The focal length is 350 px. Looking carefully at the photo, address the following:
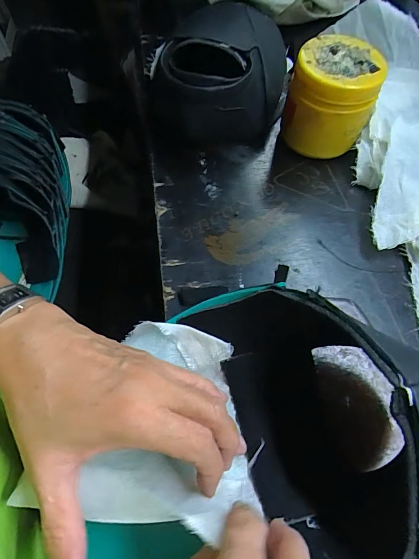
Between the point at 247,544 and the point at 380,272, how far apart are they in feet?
0.904

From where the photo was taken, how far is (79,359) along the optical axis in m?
0.205

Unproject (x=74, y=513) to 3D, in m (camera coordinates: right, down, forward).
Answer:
(-0.068, 0.119, 0.178)

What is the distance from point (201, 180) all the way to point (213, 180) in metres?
0.014

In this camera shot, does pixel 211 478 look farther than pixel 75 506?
Yes

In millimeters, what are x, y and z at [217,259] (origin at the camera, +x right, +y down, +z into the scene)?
(8, -20, 350)

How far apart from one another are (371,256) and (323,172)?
0.382ft

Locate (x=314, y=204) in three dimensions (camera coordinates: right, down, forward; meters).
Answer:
(0.116, -0.083, 0.389)

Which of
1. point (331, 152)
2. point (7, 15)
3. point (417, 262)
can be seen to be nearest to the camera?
point (417, 262)

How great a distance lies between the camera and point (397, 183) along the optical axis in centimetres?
36.4

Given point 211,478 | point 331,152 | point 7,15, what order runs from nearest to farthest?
point 211,478 → point 331,152 → point 7,15

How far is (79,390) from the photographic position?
0.191 m

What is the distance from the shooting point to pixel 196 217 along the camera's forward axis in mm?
373

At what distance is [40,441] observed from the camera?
0.608 ft

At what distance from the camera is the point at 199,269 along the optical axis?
1.124ft

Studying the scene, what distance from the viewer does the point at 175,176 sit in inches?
15.88

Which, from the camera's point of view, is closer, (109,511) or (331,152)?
(109,511)

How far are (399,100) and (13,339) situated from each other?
50.0 cm

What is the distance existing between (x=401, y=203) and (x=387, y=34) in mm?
241

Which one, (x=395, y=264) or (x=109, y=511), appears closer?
(x=109, y=511)

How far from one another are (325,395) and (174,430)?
5.28 inches

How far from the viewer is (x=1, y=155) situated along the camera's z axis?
0.518m

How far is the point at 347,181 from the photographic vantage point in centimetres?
39.7
